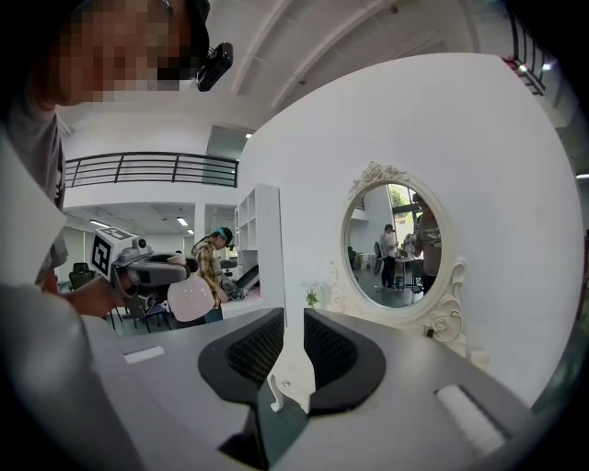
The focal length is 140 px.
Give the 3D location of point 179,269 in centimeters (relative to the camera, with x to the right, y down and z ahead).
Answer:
(-18.4, 5.3, 18.3)

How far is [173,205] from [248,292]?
9.747ft

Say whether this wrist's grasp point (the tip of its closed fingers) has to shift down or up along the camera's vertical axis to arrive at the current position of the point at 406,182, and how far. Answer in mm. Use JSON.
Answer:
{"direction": "up", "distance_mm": 271}

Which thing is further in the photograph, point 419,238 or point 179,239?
point 179,239

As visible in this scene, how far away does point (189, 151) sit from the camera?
9.662 feet

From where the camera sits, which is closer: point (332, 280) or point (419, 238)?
point (419, 238)

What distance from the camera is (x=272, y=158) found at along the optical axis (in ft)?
5.064

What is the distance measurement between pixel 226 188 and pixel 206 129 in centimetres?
223.1

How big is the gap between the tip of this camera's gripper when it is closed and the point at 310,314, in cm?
2.3

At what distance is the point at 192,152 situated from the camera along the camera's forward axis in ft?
9.856

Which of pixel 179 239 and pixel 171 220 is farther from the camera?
pixel 179 239

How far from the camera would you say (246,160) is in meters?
2.703

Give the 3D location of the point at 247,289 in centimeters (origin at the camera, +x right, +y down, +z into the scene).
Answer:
(-55.7, 61.8, 153.6)

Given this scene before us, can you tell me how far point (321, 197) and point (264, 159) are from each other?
1361 mm

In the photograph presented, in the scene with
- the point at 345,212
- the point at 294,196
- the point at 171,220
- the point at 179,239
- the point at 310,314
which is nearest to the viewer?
the point at 310,314

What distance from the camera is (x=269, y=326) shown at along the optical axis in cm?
8.4

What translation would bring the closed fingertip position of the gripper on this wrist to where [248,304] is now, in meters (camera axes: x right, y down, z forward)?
(-0.439, 0.608, 1.149)

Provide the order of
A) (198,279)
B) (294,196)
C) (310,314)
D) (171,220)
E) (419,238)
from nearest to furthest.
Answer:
1. (310,314)
2. (198,279)
3. (419,238)
4. (294,196)
5. (171,220)

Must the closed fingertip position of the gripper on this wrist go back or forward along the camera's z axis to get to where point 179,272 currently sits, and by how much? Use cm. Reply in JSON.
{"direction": "forward", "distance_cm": 7.5}

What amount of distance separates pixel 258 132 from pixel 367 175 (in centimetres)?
252.1

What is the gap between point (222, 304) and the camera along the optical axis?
1.217m

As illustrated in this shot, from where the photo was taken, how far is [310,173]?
3.218ft

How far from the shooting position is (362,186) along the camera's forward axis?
0.607 m

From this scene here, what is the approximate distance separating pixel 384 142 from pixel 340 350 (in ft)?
2.566

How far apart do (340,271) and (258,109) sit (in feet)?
17.707

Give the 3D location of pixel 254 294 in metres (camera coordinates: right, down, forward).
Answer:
(-0.454, 0.660, 1.485)

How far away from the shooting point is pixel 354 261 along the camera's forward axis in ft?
2.346
